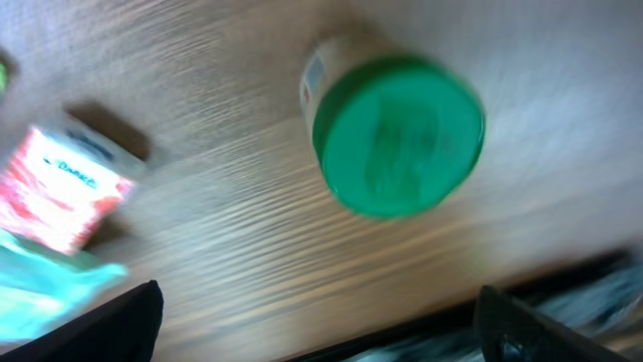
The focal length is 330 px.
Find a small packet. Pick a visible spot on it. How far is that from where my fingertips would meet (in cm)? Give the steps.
Where the fingertips would meet: pixel (317, 299), depth ≈ 9.5 cm
Small packet: pixel (72, 175), depth ≈ 17.1 cm
Forward = object depth - fingertip depth = 17.1 - 9.5 = 7.6 cm
Right of the fingertips ≈ -13.0 cm
Down from the fingertips ≈ -3.7 cm
Straight-line distance = sqrt(forward^2 + right^2 + down^2) = sqrt(7.6^2 + (-13.0)^2 + (-3.7)^2) = 15.5 cm
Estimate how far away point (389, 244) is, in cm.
28.0
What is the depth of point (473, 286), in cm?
33.3
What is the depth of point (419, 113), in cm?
12.0
